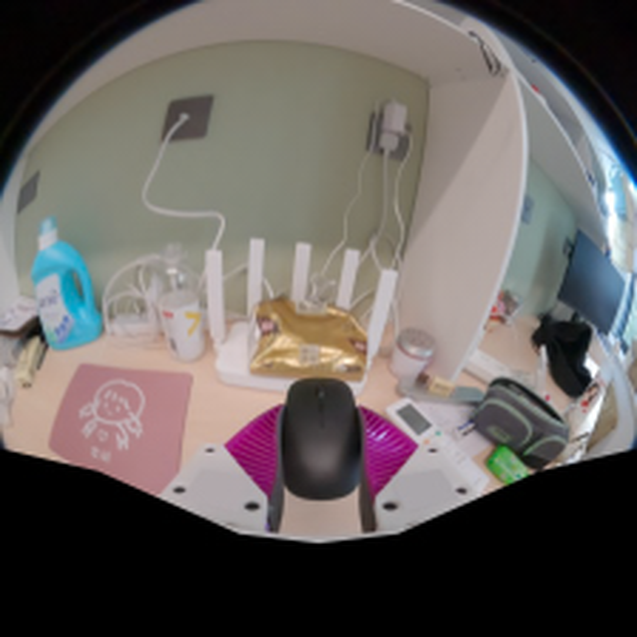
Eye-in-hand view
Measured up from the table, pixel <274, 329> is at 9.3 centimeters.
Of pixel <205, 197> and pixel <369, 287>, pixel <369, 287> is lower.
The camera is 28.1 centimeters above the table.
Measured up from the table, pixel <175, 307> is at 10.6 centimeters.
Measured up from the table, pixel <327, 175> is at 29.8 centimeters.
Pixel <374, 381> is 0.0 centimeters above the table.
